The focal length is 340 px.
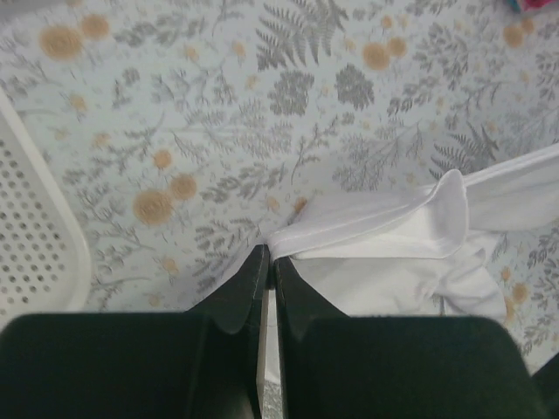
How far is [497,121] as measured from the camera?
52.2 centimetres

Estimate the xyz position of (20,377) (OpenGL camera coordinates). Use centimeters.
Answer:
(-2.2, -1.5, -3.0)

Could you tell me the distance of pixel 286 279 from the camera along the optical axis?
10.3 cm

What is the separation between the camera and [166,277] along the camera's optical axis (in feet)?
1.239

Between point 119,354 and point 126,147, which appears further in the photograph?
point 126,147

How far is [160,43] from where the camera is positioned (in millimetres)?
395

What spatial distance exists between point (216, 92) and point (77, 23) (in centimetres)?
16.5

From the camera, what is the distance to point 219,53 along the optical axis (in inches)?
16.26

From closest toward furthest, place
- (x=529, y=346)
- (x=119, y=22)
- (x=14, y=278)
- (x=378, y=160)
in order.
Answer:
(x=14, y=278), (x=119, y=22), (x=378, y=160), (x=529, y=346)

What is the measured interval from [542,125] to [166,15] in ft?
1.930

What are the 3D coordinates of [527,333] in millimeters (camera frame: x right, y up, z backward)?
(382, -181, -507)

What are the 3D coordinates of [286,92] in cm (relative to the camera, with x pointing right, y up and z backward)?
(1.7, 15.1, -43.2)

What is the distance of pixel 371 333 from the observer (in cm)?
3.2

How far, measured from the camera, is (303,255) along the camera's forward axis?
0.486 ft

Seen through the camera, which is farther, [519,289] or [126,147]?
[519,289]

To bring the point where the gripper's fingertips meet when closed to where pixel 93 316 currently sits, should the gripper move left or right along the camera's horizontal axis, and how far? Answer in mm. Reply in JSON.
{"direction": "left", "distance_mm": 17}

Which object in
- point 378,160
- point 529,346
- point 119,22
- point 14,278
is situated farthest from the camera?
point 529,346

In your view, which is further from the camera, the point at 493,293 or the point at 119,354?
the point at 493,293

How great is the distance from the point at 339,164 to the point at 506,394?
428mm

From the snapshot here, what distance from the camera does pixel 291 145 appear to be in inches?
16.87

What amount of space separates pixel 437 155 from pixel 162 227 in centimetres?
38.6

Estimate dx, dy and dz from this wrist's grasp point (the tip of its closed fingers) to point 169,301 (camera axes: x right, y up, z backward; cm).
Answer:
(-11.3, -8.0, -22.7)

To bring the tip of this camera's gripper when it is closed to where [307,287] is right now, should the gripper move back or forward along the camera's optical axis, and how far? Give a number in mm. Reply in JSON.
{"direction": "back", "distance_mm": 53}

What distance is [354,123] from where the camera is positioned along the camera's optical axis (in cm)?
45.4

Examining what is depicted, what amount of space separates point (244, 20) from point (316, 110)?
0.470ft

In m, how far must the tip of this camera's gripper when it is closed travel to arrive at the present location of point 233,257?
0.256

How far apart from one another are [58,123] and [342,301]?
36.1 centimetres
